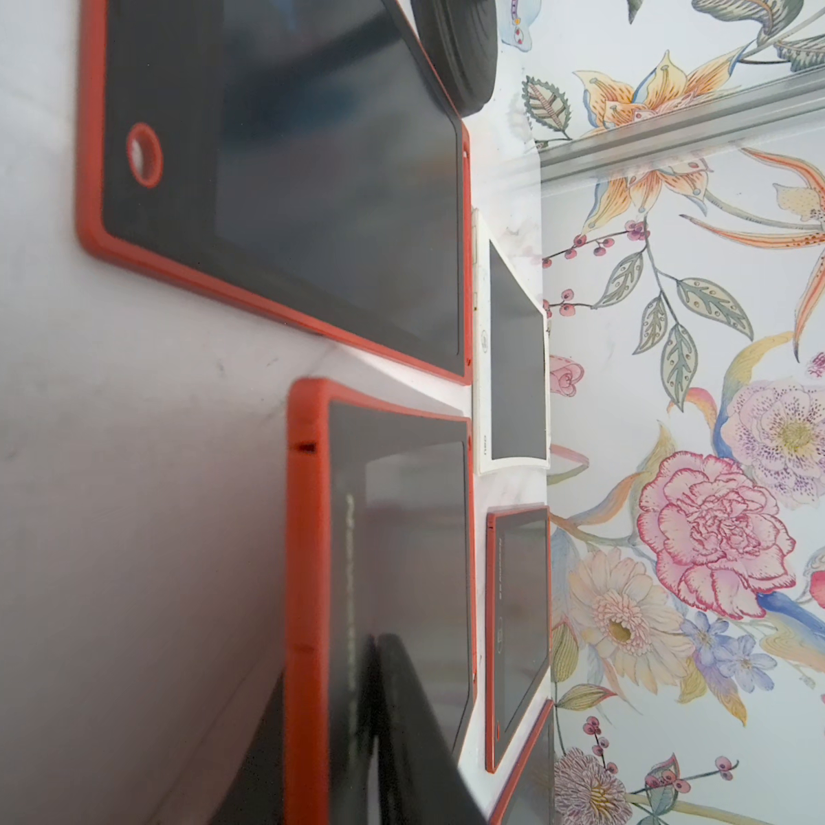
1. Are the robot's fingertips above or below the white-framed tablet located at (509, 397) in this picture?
In the picture, the robot's fingertips are below the white-framed tablet located at (509, 397).
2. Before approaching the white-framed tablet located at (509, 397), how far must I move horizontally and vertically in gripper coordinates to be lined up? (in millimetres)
The alignment correction needed for the white-framed tablet located at (509, 397) in gripper coordinates is 119 millimeters to the right and 65 millimeters down.
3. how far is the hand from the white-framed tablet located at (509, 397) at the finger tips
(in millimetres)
About 283 millimeters from the white-framed tablet located at (509, 397).
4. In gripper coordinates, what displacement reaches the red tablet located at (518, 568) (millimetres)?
In the end effector's own frame, reaching the red tablet located at (518, 568) takes a move of 127 millimeters to the right, 174 millimeters down and 196 millimeters forward.
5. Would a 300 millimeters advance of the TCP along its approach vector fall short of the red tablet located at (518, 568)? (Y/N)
N
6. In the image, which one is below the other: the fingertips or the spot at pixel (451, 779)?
In the image, the spot at pixel (451, 779) is below the fingertips.
